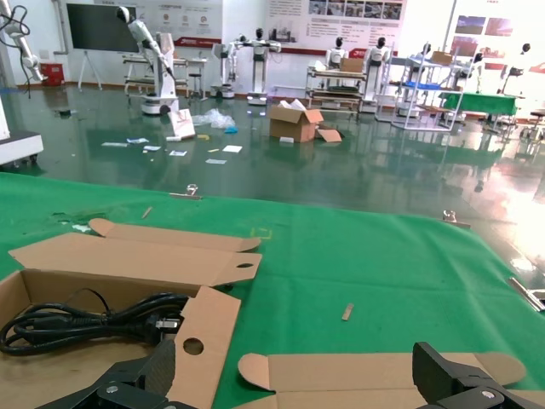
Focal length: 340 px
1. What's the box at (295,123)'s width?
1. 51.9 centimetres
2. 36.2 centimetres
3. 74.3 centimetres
2.
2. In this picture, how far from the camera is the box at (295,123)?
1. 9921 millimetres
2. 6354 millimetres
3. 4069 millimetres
3.
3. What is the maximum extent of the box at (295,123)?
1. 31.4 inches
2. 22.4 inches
2.
